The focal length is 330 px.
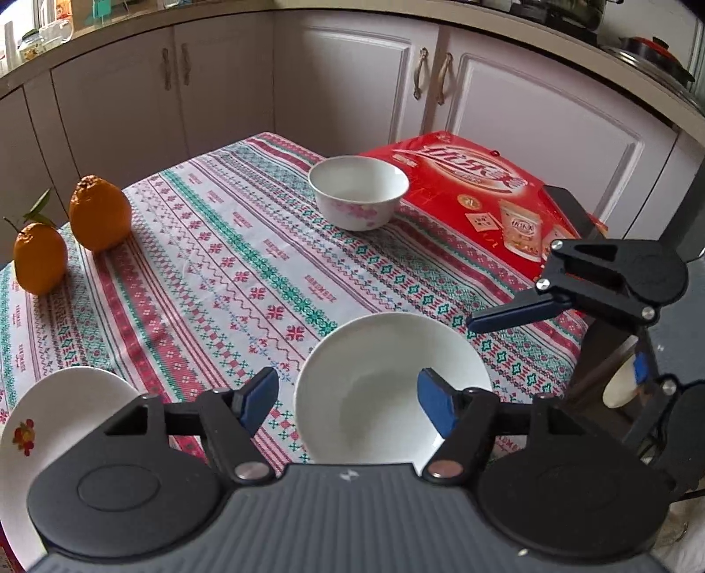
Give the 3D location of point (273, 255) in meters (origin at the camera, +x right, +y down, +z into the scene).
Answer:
(-0.079, -0.043, 0.332)

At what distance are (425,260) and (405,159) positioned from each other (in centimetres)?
25.9

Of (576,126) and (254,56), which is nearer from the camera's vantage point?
(576,126)

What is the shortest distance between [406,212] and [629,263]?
0.968ft

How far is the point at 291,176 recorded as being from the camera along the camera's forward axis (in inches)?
17.09

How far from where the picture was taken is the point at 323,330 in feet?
0.914

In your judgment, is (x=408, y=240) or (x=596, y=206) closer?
(x=408, y=240)

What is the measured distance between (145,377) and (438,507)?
262 mm

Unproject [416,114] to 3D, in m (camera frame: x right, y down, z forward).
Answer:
(0.174, -0.474, 0.753)

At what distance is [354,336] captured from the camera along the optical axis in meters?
0.179

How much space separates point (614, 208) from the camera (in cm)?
54.5

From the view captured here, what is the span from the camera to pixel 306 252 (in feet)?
1.105

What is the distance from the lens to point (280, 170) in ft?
1.463

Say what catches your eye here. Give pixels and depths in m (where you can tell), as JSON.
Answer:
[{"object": "red box", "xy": [476, 193], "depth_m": 0.476}, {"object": "small floral bowl", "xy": [358, 192], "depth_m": 0.394}, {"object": "plain white bowl", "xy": [374, 396], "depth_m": 0.174}, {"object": "flower-printed plate", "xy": [57, 423]}]

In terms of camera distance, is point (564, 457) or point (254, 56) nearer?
point (564, 457)

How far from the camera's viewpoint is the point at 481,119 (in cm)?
66.0

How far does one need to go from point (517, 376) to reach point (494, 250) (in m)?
0.189

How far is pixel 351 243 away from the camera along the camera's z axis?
0.349 m
